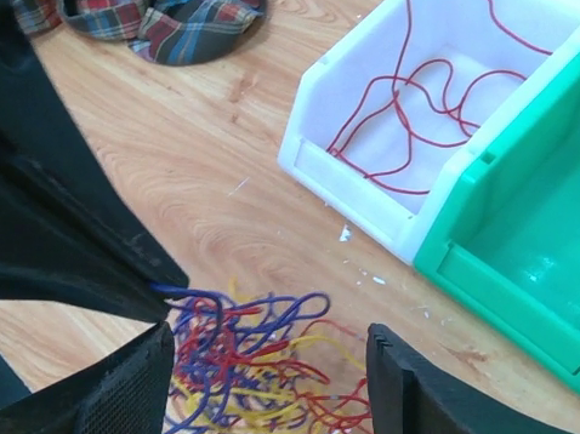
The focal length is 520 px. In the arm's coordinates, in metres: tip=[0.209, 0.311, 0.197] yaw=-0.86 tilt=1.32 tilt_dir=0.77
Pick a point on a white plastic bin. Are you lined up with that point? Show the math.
White plastic bin: pixel (551, 15)
Where the gripper would land if lowered straight down: (346, 432)
Error right in the picture ≈ 0.143 m
Error up in the picture ≈ 0.229 m
Picture right, in the arm's axes = (cos(yaw), sin(yaw)) = (cos(-0.86), sin(-0.86)) = (0.652, -0.758)
Picture up, in the arm's axes = (-sin(yaw), cos(yaw)) = (0.758, 0.652)
Move = error right × picture right + error up × picture up = 0.143 × (0.652, -0.758) + 0.229 × (0.758, 0.652) = (0.267, 0.041) m
Target = tip + move = (0.209, 0.311) + (0.267, 0.041) = (0.476, 0.352) m
Distance to move = √(0.267² + 0.041²) = 0.270 m
Lined up (within 0.02 m)? 0.270 ≥ 0.02, so no
